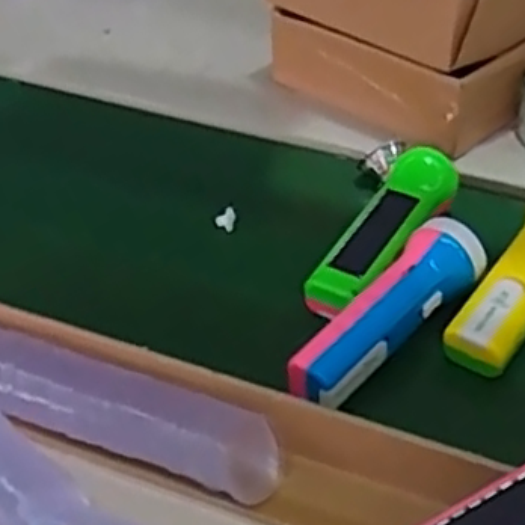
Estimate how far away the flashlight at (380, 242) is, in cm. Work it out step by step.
Edge pixels: (444, 154), (314, 313)
Real size ≈ 14.6 cm
Apparent size = √((444 - 314)² + (313 - 154)²) = 205 px
Focal length ≈ 920 px
Distance = focal length × real size / apparent size = 920 × 14.6 / 205 = 65.5 cm
